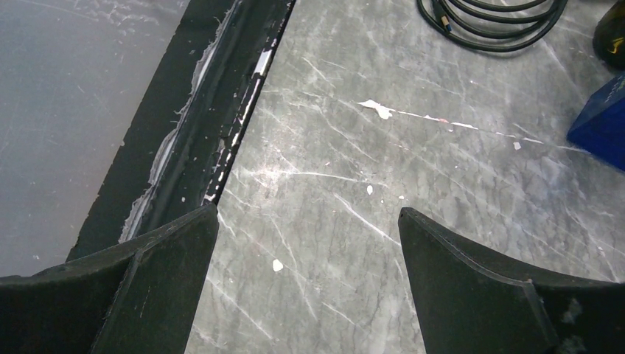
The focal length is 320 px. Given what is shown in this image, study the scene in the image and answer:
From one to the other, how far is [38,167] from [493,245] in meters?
0.447

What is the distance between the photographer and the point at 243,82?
339 mm

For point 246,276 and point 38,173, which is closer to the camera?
point 246,276

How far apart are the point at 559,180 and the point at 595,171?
3.3cm

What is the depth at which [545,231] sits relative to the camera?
0.884ft

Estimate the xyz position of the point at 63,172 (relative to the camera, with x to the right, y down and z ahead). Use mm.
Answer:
(-260, -3, 322)

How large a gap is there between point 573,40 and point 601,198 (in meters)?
0.163

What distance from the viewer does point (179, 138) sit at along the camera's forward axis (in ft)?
1.063

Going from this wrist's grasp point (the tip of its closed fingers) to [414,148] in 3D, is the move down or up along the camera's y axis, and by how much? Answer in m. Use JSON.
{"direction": "up", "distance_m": 0.044}

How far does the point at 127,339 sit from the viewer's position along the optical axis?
8.3cm

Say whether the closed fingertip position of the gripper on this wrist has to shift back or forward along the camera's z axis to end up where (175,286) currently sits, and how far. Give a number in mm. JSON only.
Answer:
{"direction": "back", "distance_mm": 41}

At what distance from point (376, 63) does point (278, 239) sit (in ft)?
0.671

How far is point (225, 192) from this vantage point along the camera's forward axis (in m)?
0.304

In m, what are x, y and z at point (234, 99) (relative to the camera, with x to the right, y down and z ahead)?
(-0.088, -0.080, 0.334)

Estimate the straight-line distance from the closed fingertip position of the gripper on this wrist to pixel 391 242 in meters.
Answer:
0.151

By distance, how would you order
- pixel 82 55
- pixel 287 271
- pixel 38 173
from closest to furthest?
pixel 287 271 → pixel 38 173 → pixel 82 55

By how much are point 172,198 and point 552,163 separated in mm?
354

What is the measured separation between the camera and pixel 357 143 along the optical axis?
0.307m

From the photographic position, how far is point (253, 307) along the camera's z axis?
271 millimetres

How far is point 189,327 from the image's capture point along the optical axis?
12.2 centimetres

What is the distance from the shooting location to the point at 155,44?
14.16 inches

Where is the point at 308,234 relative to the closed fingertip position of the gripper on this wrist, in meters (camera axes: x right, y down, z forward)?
(-0.003, 0.034, 0.137)

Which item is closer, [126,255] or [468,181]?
[126,255]

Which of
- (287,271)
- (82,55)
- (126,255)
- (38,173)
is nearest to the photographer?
(126,255)

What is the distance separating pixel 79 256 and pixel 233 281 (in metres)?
0.149

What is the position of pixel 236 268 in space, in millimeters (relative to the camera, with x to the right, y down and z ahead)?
(-73, 82, 282)

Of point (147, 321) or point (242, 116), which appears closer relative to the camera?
point (147, 321)
